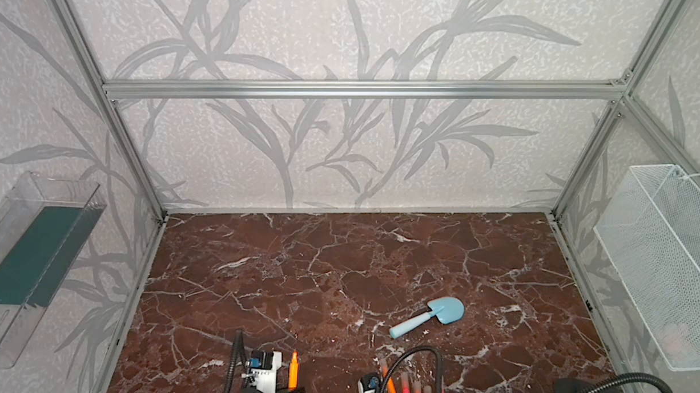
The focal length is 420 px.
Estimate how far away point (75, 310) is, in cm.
90.7
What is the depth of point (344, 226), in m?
1.21
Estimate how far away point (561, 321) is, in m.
1.01
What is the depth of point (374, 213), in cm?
125.4
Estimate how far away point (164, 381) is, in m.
0.91
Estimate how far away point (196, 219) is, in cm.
123.0
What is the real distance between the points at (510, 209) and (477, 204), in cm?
10.2
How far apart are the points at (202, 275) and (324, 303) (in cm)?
33.0
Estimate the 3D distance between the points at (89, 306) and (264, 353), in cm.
51.3
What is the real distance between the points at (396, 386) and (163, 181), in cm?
84.2
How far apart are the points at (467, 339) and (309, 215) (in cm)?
55.7
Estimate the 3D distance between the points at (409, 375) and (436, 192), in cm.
56.4
